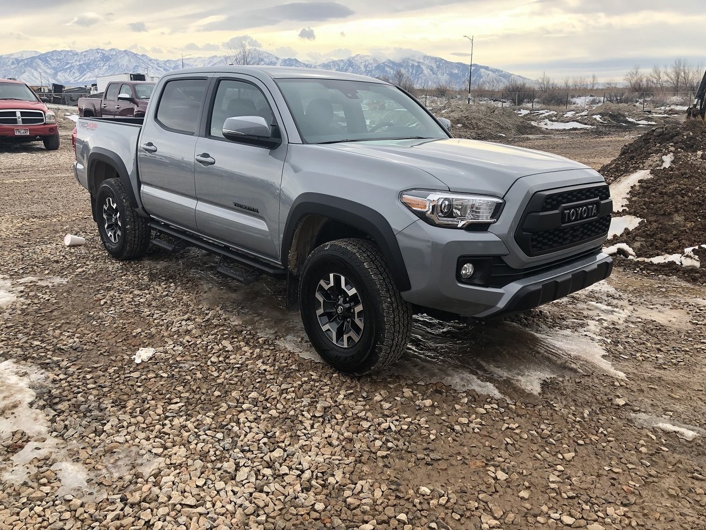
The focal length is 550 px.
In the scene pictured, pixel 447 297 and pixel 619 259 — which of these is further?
pixel 619 259

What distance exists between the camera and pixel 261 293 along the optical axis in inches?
206

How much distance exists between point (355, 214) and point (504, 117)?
2682 cm

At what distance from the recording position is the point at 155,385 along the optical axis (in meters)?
3.59

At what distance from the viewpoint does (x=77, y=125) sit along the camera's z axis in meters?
6.52

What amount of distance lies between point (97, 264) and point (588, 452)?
5.26 m

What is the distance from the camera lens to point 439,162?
10.9ft

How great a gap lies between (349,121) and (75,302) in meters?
2.98

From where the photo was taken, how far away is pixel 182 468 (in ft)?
9.17

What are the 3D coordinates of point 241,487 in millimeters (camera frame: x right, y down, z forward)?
(-544, 1082, 2678)

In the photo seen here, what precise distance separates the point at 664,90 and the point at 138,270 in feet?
235

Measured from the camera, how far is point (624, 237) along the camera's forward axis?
673 cm

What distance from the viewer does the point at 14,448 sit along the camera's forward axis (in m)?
2.93

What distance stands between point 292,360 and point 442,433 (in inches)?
49.8

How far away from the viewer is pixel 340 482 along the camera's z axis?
272cm

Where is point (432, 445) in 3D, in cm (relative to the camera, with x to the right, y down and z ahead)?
(43, 98, 300)

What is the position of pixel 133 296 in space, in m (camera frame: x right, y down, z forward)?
(-2.06, 0.29, 5.16)

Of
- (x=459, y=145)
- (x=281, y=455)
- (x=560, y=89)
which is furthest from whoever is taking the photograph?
(x=560, y=89)

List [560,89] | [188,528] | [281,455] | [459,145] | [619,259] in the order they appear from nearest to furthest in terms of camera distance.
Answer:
[188,528] < [281,455] < [459,145] < [619,259] < [560,89]

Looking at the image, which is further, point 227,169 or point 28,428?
point 227,169

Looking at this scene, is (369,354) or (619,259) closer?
(369,354)

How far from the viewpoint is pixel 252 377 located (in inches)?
145

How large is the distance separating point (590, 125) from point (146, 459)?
31.2 meters
